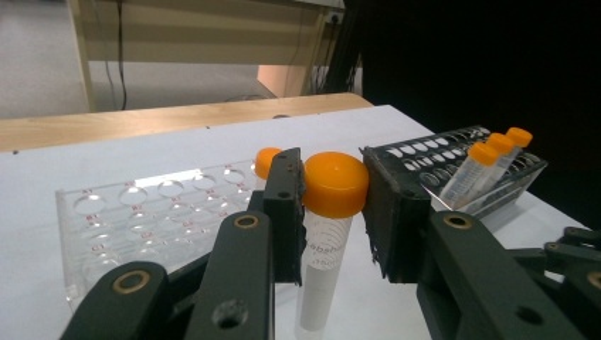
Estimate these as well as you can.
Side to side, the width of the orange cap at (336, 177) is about 2.0 cm.
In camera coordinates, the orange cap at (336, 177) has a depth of 10.0 cm.
